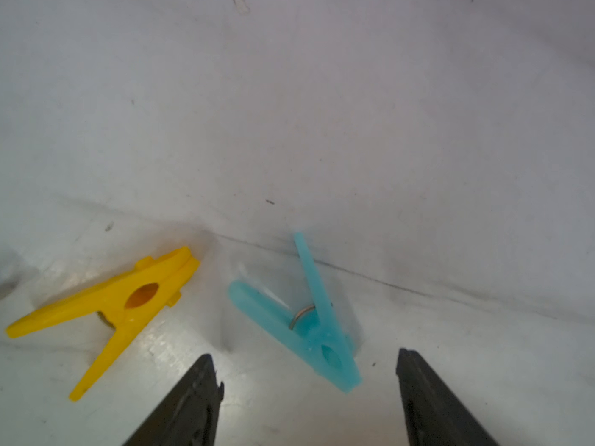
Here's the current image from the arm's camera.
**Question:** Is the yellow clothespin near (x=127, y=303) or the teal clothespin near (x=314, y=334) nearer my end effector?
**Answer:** The teal clothespin.

